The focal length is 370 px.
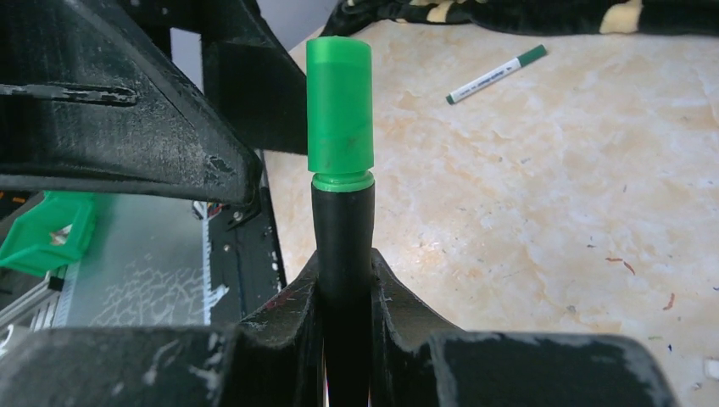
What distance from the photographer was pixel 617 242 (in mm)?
305

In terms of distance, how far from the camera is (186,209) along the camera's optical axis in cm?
64.3

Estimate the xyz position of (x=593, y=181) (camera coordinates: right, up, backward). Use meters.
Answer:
(0.216, 0.022, -0.337)

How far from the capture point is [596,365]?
1.28 inches

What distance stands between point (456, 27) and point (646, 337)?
44.2cm

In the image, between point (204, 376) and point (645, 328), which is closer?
point (204, 376)

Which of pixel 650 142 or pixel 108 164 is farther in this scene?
pixel 650 142

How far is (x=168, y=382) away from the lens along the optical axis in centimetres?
3.1

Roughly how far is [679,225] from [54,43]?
390 mm

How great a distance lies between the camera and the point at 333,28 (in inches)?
26.26

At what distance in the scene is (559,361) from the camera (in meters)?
0.033

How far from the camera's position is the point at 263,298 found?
1.530 ft

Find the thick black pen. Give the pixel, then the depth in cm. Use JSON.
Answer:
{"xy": [342, 233], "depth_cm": 9.4}

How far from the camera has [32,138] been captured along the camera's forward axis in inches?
3.74

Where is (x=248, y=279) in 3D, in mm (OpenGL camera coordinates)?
(-149, -98, -492)

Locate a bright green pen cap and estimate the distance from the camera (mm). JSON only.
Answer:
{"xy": [338, 105], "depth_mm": 84}

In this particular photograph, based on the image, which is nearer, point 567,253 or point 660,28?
point 567,253

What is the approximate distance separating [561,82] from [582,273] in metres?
0.217
